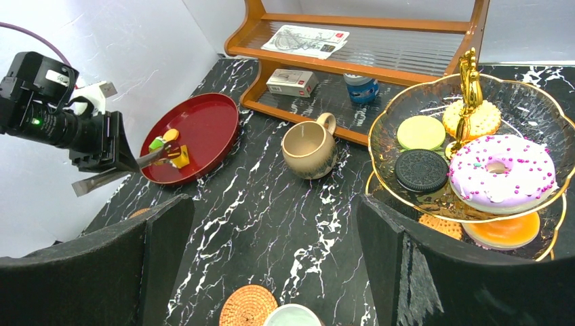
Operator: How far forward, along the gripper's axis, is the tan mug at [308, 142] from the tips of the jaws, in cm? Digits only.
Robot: 31.7
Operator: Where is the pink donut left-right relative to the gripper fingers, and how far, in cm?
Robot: 17.3 right
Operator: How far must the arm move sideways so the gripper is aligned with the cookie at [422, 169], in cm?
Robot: 12.8 right
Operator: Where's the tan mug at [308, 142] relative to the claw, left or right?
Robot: right
